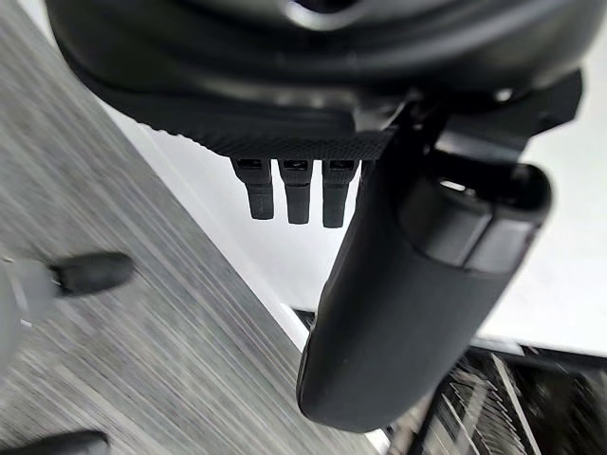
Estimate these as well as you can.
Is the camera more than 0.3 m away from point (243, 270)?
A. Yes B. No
A
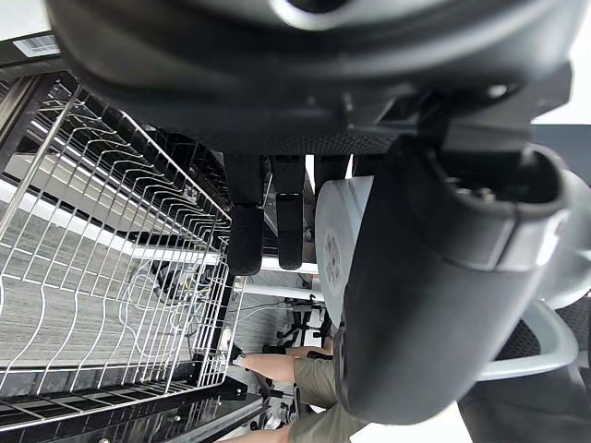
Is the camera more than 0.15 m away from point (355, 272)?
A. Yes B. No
B
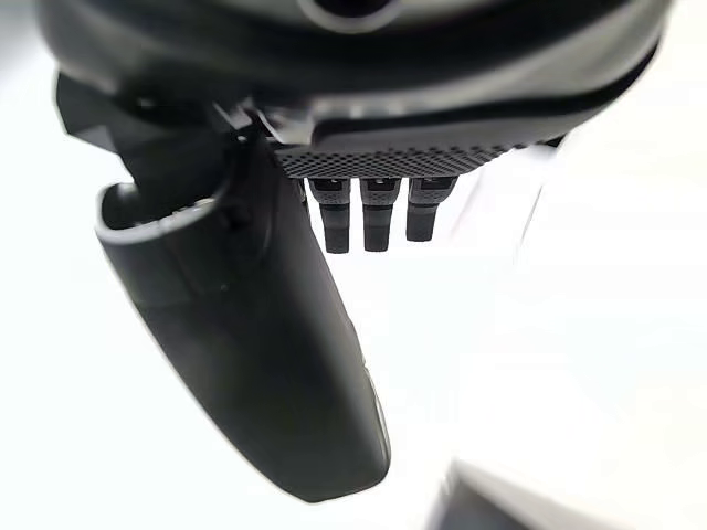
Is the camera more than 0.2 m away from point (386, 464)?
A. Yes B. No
B
